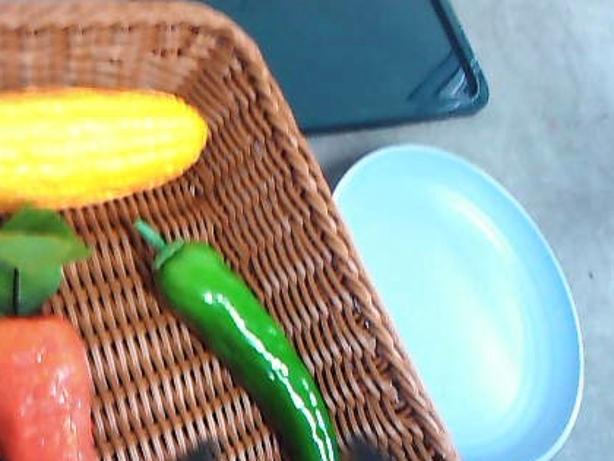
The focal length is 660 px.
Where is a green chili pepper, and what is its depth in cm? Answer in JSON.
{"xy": [199, 284], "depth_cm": 28.4}
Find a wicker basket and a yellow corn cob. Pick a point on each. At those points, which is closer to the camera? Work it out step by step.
Wicker basket: pixel (253, 196), depth ≈ 32.6 cm
Yellow corn cob: pixel (69, 147), depth ≈ 26.0 cm
Compare the depths: 26.0 < 32.6
Answer: yellow corn cob
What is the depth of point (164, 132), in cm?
29.2
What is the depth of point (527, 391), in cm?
42.8
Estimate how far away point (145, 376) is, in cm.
29.2
